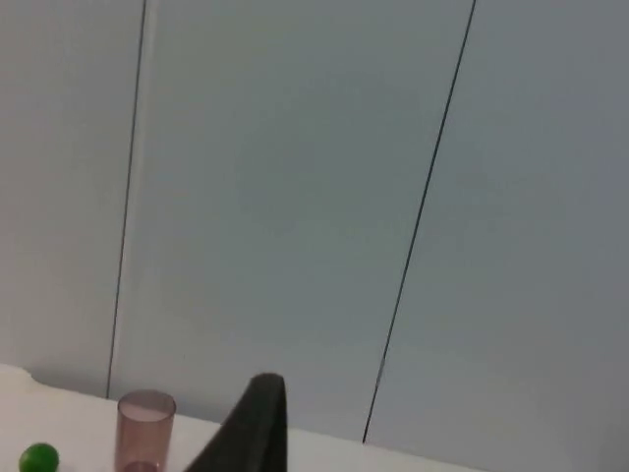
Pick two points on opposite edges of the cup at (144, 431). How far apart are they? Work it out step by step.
Physical size: about 6.5 cm
Opposite edges: (116, 429), (171, 433)
Size in pixels = sqrt((171 - 116)^2 + (433 - 429)^2) = 55 px
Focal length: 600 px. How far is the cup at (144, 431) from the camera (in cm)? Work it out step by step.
Depth = focal length * physical size / size in pixels = 600 * 6.5 / 55 = 70.9 cm
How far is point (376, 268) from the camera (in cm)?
83.6
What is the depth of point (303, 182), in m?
0.808
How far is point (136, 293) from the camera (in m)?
0.887
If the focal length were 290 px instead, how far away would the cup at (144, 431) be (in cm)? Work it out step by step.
Depth = focal length * physical size / size in pixels = 290 * 6.5 / 55 = 34.3 cm
